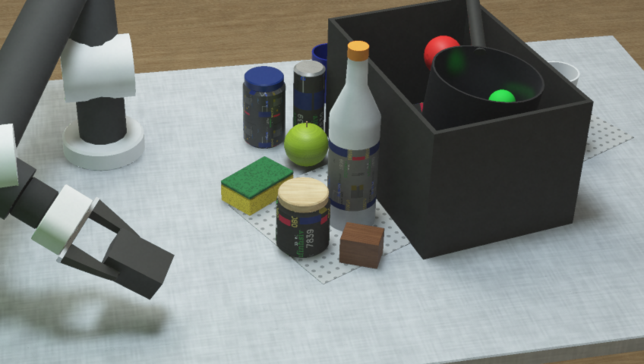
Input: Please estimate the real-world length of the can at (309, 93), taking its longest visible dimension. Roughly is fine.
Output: 0.1 meters
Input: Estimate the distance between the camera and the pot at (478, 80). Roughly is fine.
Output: 1.9 meters
